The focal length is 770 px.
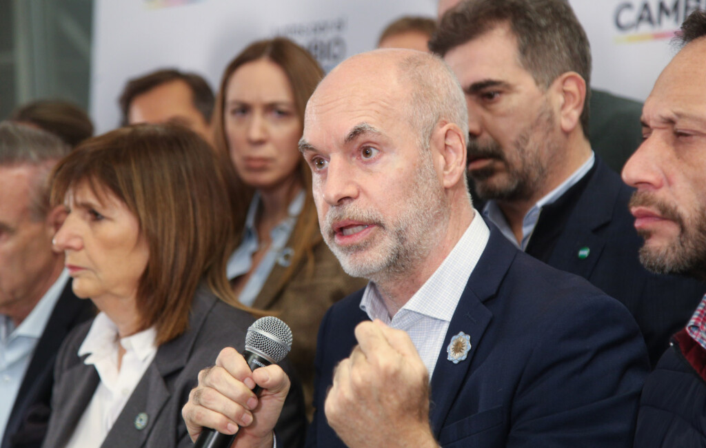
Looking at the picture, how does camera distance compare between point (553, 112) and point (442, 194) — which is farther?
point (553, 112)

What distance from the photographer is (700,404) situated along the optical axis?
168 cm

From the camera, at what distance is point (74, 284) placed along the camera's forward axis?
2.57 meters

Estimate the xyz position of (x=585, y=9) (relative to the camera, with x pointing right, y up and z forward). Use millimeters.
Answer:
(998, 924, 3293)

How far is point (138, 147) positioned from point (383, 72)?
1.05 m

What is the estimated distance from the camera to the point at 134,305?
8.64ft

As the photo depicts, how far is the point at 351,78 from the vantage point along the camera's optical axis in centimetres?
208

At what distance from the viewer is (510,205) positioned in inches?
113

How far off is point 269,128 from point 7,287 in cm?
133

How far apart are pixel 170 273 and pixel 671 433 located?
1.64 metres

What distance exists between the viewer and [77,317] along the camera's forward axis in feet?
10.8

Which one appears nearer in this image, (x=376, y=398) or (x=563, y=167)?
(x=376, y=398)

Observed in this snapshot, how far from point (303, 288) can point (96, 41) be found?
3431 mm

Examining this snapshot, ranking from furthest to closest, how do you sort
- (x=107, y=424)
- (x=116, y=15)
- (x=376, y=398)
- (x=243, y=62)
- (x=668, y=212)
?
(x=116, y=15), (x=243, y=62), (x=107, y=424), (x=668, y=212), (x=376, y=398)

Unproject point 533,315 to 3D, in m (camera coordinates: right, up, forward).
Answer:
(0.43, -0.22, 1.82)

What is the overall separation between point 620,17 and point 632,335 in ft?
6.09

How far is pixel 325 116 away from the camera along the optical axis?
2.05 meters

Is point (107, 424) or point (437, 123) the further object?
point (107, 424)

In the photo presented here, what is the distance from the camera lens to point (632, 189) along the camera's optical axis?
8.54ft

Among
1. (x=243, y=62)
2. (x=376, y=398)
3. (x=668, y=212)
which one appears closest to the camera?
(x=376, y=398)

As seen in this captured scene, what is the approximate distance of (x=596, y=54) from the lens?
329cm

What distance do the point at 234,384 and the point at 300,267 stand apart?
55.0 inches

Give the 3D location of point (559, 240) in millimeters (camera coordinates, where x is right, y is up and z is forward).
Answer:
(698, -57, 2586)
